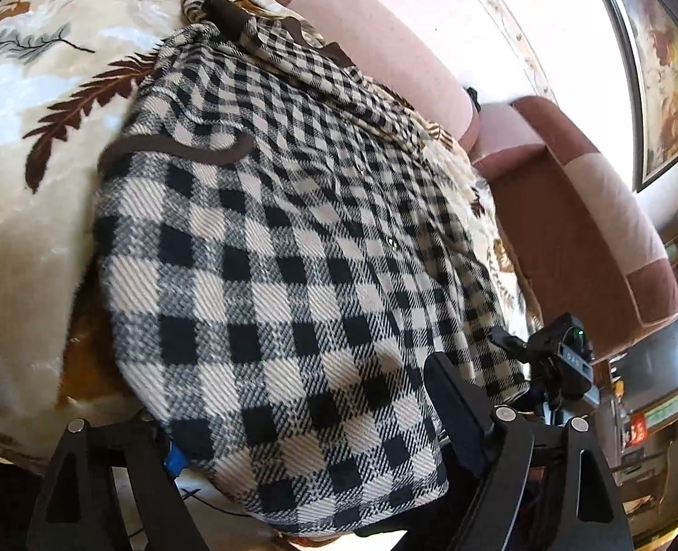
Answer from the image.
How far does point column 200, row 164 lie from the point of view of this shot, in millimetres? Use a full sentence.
Point column 200, row 164 is at a depth of 114 mm.

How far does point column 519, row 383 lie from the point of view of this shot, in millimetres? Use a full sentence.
Point column 519, row 383 is at a depth of 242 mm.

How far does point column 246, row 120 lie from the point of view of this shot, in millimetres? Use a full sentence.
Point column 246, row 120 is at a depth of 175 mm.

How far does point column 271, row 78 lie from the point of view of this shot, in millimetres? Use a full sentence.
Point column 271, row 78 is at a depth of 234 mm.

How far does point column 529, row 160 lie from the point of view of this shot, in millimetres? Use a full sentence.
Point column 529, row 160 is at a depth of 835 mm.

